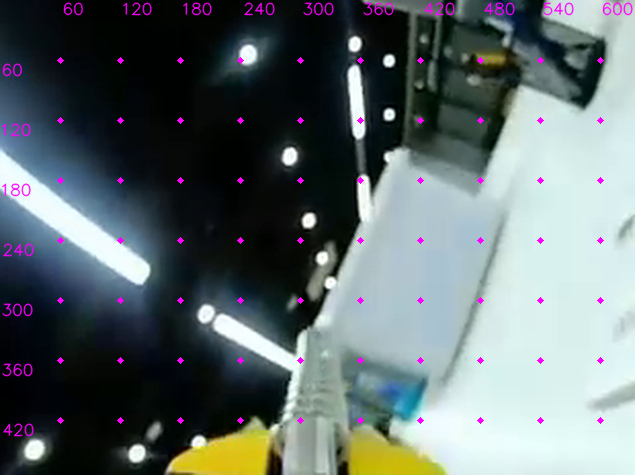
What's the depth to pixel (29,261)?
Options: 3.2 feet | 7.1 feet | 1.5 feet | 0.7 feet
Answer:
7.1 feet
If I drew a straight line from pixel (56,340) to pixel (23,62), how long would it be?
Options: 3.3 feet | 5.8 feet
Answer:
5.8 feet
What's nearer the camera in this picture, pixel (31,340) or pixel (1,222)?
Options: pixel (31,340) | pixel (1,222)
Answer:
pixel (1,222)
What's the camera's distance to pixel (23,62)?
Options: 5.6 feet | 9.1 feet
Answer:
5.6 feet
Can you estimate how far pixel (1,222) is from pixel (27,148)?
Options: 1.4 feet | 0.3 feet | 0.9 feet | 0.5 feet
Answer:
1.4 feet
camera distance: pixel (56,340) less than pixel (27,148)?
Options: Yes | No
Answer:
No
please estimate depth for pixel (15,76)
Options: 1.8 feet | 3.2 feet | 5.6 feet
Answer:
5.6 feet
